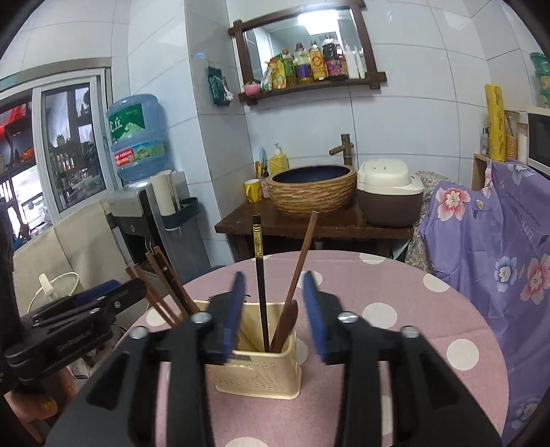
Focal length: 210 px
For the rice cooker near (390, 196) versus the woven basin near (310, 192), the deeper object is the woven basin.
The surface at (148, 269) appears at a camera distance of 94.6 centimeters.
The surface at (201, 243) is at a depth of 109.0 centimeters.
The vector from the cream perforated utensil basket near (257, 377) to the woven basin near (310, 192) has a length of 62.2 centimeters.
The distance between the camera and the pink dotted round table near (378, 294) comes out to 40.0 centimeters.
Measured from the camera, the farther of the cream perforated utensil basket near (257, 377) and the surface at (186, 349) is the cream perforated utensil basket near (257, 377).
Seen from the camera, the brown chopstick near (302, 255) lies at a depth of 21.8 centimeters.
